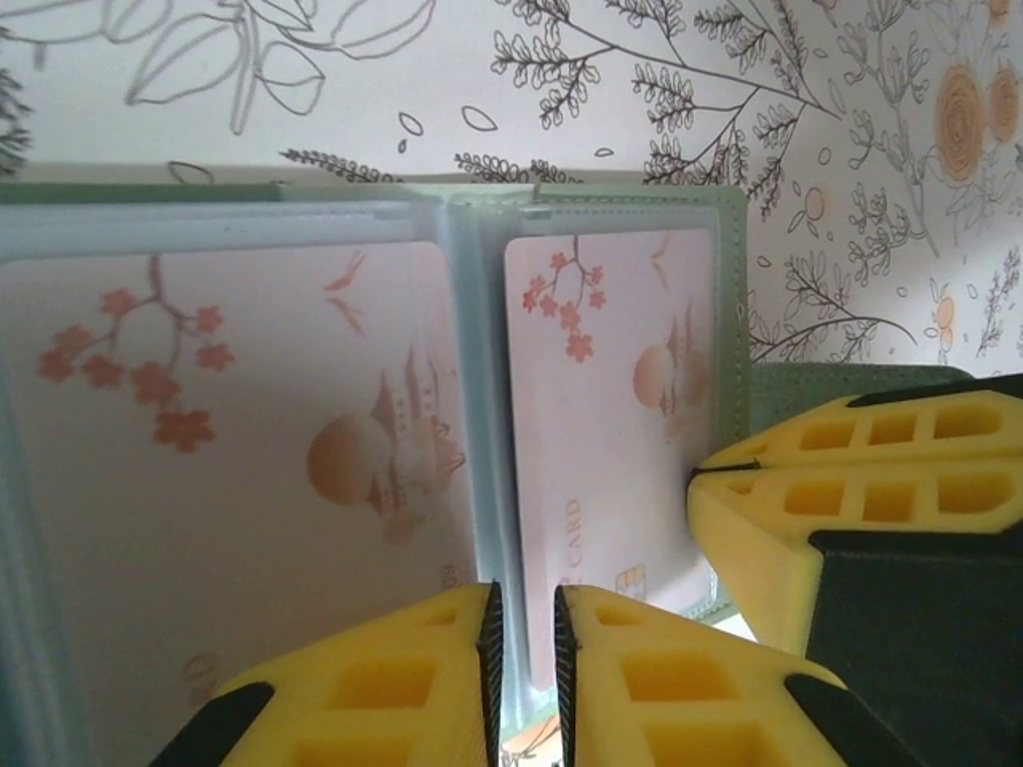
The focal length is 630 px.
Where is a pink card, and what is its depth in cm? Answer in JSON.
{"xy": [240, 419], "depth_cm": 8.2}
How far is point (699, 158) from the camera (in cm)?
14.1
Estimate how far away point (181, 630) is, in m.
0.08
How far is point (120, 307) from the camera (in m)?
0.07
